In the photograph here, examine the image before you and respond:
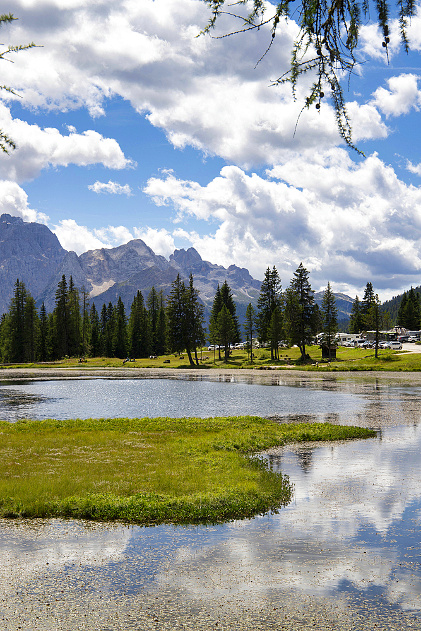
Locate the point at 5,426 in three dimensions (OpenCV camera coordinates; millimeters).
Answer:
(-12146, 6616, 27062)

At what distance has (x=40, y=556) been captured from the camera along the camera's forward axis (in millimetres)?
10008

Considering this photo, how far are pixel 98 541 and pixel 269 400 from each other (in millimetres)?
34013

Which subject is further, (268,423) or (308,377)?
(308,377)

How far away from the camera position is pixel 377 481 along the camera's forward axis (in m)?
15.9

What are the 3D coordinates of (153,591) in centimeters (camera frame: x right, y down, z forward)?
(-106, 511, 844)

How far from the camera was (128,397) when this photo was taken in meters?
47.1

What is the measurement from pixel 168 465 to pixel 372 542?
8.93 m

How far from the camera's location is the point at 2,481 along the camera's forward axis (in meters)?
15.0

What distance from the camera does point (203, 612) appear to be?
7.68 m

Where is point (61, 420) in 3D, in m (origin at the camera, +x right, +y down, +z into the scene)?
(-9.68, 6.83, 29.62)

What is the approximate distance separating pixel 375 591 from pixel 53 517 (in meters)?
8.59

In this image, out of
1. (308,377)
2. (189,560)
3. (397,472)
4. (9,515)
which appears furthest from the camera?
(308,377)

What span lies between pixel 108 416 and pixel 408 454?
70.3ft

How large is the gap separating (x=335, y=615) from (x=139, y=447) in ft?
48.3

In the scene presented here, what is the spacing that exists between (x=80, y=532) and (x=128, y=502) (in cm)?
183

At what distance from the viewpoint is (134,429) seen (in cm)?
2655

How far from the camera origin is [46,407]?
39094 millimetres

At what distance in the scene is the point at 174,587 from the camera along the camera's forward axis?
8.61 m

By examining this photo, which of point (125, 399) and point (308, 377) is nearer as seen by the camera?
point (125, 399)

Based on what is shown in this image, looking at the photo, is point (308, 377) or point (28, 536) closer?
point (28, 536)

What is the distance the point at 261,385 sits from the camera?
61.1 metres

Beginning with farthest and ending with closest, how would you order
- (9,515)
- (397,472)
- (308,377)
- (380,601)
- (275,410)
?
1. (308,377)
2. (275,410)
3. (397,472)
4. (9,515)
5. (380,601)
